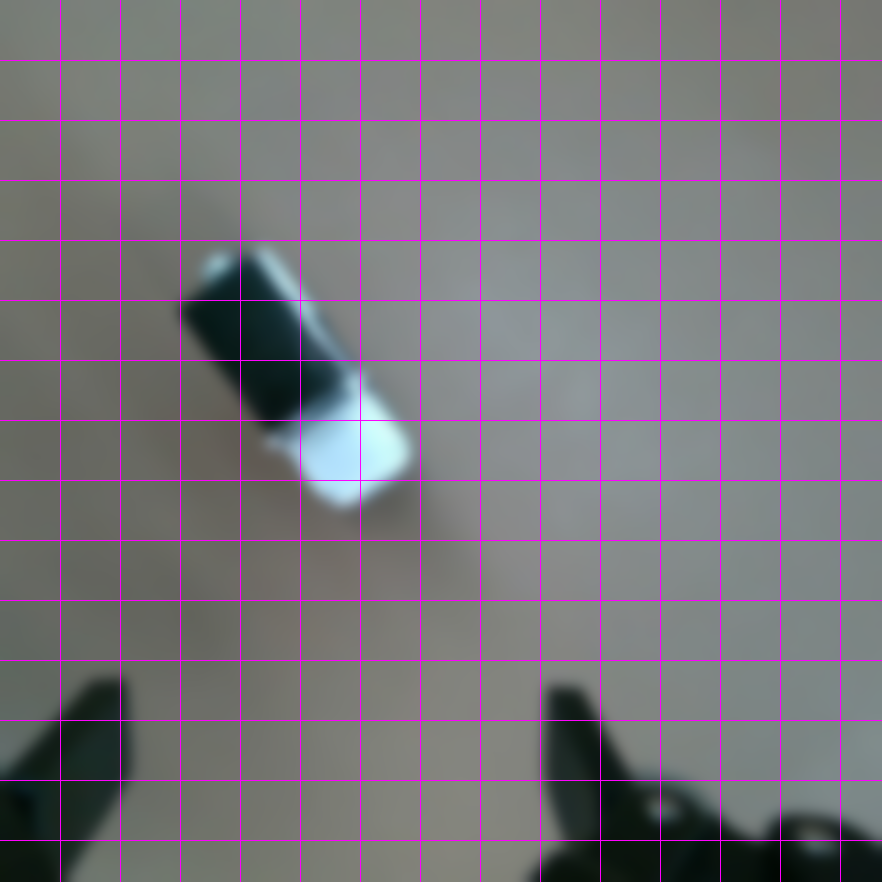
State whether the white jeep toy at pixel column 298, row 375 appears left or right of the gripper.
left
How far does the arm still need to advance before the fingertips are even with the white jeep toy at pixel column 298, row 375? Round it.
16 centimetres
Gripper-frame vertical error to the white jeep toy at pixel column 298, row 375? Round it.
up: 7 centimetres
